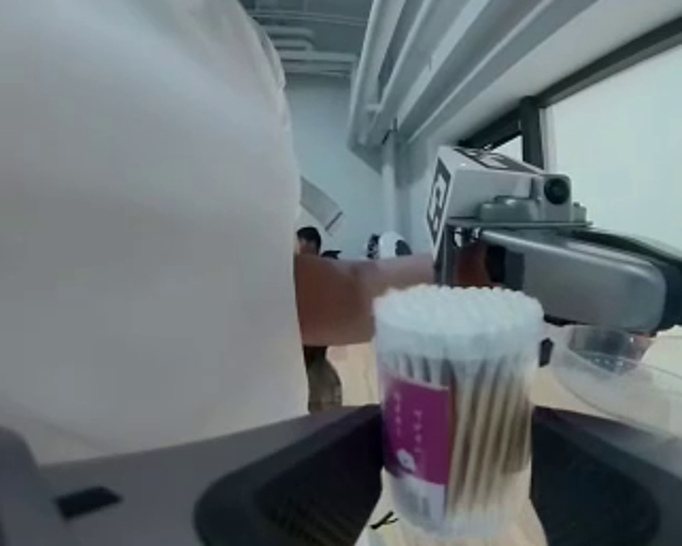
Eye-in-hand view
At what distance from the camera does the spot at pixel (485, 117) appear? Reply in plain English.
It's about 1630 millimeters away.

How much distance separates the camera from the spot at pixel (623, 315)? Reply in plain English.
It's about 76 millimeters away.

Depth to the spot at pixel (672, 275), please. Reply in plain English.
Somewhere near 63 millimeters.

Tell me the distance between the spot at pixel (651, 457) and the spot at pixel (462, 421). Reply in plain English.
47 millimeters

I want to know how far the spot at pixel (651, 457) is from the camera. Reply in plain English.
The spot at pixel (651, 457) sits about 41 millimeters away.

